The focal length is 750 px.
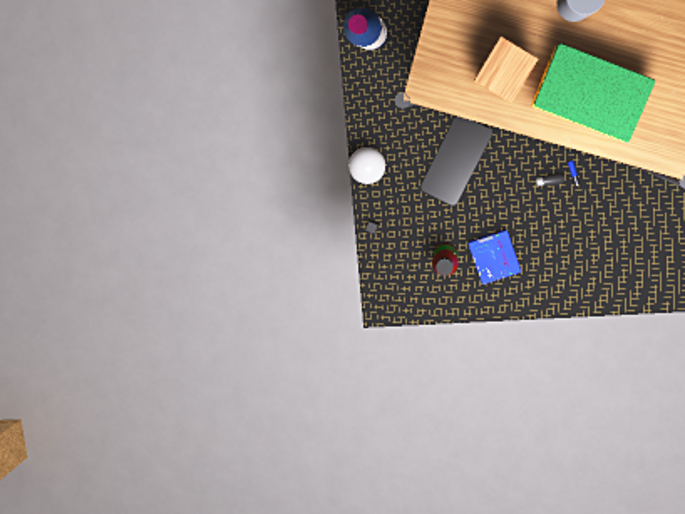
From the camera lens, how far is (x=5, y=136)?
238.9 cm

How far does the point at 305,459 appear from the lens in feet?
8.111

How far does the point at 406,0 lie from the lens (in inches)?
51.38

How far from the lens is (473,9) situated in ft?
2.618

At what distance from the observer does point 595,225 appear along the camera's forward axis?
1.338m

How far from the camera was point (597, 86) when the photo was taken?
0.765 metres

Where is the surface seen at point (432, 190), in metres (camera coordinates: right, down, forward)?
(0.167, -0.124, 1.363)

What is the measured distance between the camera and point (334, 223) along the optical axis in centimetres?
228.6

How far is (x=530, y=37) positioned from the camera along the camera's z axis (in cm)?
79.5

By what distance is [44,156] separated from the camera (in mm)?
2384
